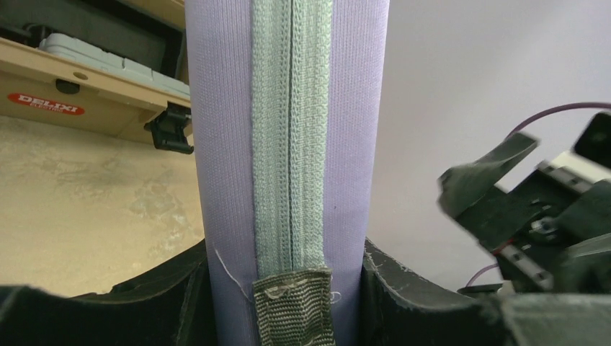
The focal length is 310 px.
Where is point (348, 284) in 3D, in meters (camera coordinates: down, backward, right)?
(0.029, -0.084, 0.010)

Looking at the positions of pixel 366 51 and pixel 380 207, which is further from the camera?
pixel 380 207

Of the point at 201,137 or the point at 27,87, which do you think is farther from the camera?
the point at 27,87

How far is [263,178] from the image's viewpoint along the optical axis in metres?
0.070

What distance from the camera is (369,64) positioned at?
68mm

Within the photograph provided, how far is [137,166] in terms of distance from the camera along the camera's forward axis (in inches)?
21.40

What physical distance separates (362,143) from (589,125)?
29.5 centimetres

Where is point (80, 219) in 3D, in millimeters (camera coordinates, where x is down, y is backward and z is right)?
(64, -449, -337)

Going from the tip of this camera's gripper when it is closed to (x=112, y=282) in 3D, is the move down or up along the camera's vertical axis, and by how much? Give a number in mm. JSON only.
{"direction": "down", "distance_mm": 134}

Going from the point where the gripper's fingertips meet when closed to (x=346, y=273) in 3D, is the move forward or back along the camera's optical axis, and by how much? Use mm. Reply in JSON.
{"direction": "back", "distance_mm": 66}

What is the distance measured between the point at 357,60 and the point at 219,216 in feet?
0.156

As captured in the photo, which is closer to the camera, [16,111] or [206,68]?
[206,68]

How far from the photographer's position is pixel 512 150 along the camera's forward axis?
0.263 meters

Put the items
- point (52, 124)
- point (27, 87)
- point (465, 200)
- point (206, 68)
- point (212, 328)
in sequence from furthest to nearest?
point (52, 124) → point (27, 87) → point (465, 200) → point (212, 328) → point (206, 68)

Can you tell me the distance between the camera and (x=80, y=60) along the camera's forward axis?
1.227 ft

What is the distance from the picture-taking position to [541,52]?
28.65 inches

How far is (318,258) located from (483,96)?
869 millimetres

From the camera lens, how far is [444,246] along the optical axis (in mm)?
834

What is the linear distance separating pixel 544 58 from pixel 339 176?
895 millimetres

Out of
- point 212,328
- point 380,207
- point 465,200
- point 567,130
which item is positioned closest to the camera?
point 212,328

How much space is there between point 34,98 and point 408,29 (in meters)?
0.879

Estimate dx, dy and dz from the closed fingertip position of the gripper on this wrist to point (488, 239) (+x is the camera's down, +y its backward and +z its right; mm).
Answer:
(29, -106, 155)

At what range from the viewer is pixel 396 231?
906 millimetres

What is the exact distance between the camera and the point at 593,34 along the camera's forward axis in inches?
26.73

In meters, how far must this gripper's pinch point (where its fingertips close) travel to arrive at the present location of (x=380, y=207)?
0.819

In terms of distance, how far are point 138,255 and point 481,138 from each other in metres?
0.808

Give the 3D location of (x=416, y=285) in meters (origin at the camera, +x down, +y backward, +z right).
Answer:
(0.027, -0.075, 0.026)
